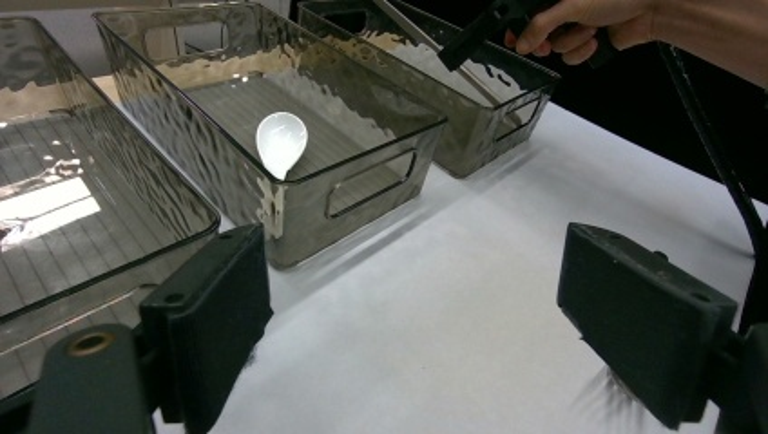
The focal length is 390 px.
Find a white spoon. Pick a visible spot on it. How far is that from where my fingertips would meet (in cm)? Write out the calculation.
Where the fingertips would meet: pixel (417, 243), depth ≈ 11.4 cm
White spoon: pixel (281, 131), depth ≈ 33.8 cm
Forward = object depth - fingertip depth = 33.8 - 11.4 = 22.4 cm
Right of the fingertips ≈ -9.8 cm
Down from the fingertips ≈ -8.2 cm
Distance = √(forward² + right² + down²) = √(22.4² + (-9.8)² + (-8.2)²) = 25.8 cm
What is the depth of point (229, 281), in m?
0.08
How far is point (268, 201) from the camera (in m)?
0.23
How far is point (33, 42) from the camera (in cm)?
30.0
